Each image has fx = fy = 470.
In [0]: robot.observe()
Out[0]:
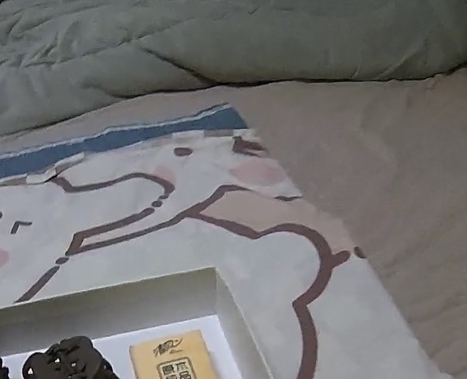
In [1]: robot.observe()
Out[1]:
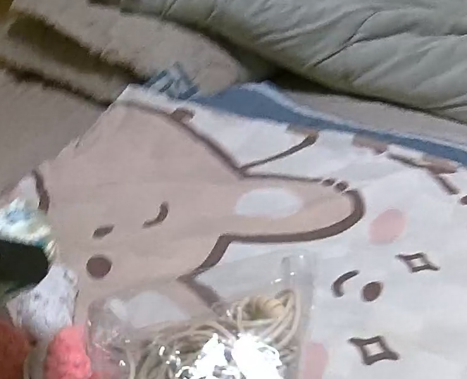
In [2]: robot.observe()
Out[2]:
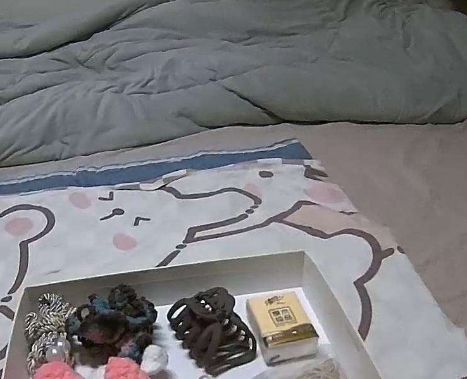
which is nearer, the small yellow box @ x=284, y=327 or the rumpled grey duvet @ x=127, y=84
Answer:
the small yellow box
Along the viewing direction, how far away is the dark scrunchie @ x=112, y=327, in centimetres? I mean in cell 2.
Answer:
approx. 40.8 centimeters
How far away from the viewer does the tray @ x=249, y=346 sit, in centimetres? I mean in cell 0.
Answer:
approx. 30.2 centimeters
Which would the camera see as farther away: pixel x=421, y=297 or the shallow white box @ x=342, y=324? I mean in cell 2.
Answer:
pixel x=421, y=297
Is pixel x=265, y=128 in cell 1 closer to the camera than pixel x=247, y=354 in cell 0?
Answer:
nope
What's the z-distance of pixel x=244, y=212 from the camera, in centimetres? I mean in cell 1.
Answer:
approx. 44.9 centimeters
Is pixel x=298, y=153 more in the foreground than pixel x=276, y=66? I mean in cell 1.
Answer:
yep
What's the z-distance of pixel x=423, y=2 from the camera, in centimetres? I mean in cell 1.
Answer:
approx. 68.0 centimeters
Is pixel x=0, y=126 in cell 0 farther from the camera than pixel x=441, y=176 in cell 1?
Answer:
yep
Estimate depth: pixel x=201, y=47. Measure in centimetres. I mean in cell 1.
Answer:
approx. 69.5 centimeters
